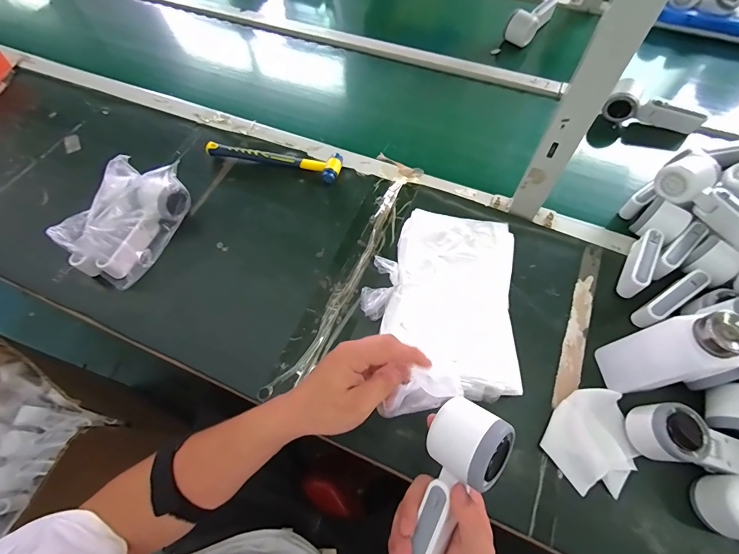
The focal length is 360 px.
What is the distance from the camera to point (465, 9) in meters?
1.733

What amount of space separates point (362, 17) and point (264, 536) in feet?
6.075

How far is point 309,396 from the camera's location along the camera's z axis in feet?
1.045

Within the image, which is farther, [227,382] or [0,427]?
[0,427]

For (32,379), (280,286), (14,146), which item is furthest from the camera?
(32,379)

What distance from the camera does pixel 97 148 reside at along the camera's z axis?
0.683 metres

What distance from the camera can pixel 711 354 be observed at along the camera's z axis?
32.9cm

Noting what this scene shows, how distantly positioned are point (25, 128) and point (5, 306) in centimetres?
107.2

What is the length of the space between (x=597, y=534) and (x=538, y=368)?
0.590ft

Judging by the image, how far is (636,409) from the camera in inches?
16.83

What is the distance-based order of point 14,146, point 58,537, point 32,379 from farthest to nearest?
point 32,379 > point 14,146 > point 58,537

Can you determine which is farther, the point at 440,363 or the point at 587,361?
the point at 587,361

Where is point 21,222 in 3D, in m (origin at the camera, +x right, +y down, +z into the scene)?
(-0.590, -0.092, 0.609)

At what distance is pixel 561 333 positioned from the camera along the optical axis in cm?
48.7

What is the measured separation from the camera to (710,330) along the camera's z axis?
1.078 ft

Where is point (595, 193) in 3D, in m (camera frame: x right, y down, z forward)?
(0.387, -0.143, 0.614)

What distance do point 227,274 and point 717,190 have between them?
703 millimetres

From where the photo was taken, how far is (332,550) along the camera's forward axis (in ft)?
1.646

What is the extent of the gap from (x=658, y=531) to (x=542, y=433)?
0.145m

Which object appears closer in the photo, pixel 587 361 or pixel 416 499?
pixel 416 499

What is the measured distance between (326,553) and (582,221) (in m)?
0.625

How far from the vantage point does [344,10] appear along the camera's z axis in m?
1.500

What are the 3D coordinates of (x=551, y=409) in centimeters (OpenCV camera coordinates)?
(22.4, 16.3, 44.2)
